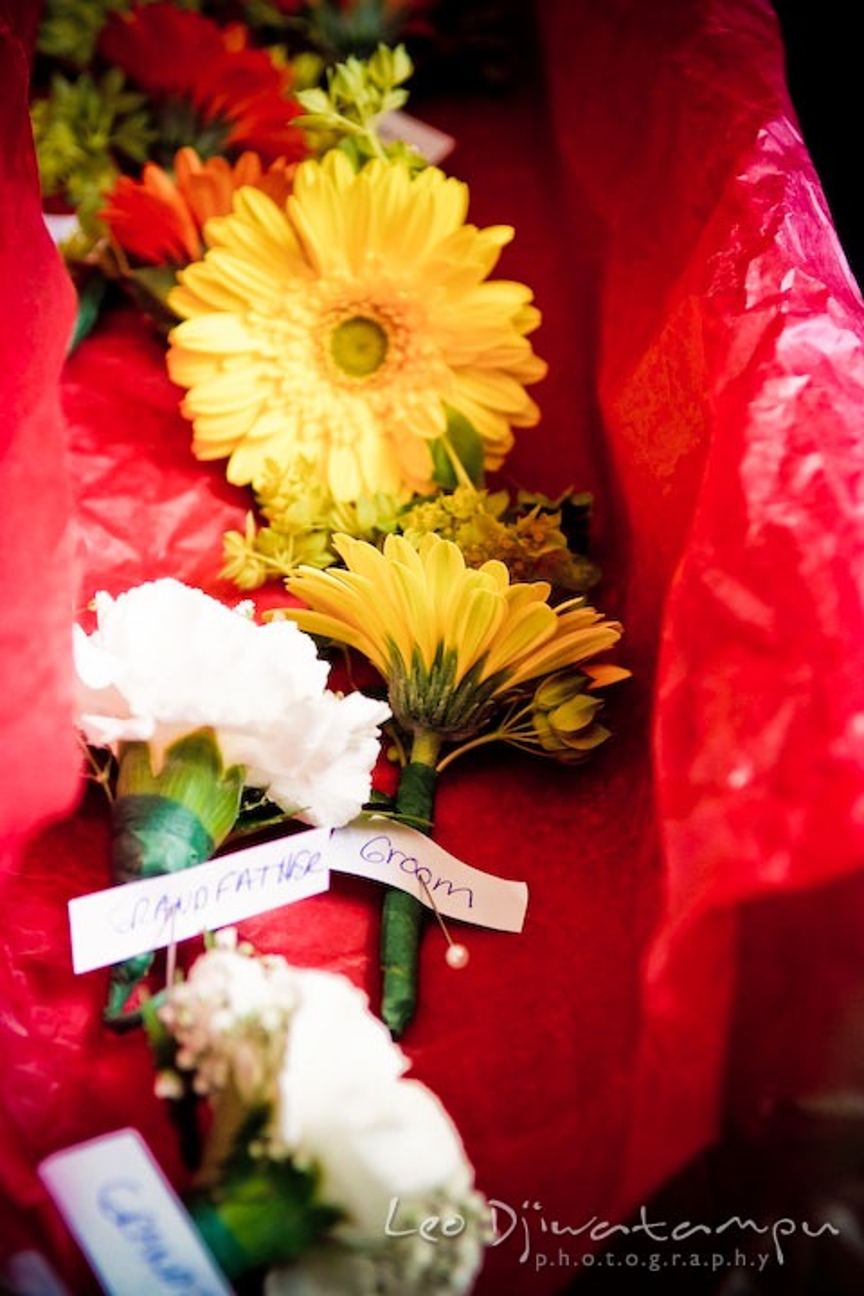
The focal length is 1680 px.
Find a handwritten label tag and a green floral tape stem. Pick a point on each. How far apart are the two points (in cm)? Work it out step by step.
Handwritten label tag: at (197, 899), depth ≈ 35.4 cm
Green floral tape stem: at (404, 902), depth ≈ 37.7 cm
Gap across the image ≈ 4.3 cm
Depth gap = 37.7 - 35.4 = 2.3 cm
Straight-line distance = √(gap across the image² + depth gap²) = √(4.3² + 2.3²) = 4.9 cm
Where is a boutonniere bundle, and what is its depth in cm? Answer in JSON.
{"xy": [209, 731], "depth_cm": 35.5}
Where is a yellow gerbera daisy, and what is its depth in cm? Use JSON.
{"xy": [351, 330], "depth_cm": 45.5}
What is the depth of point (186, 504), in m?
0.468
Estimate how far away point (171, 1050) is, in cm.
31.6
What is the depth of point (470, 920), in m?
0.381
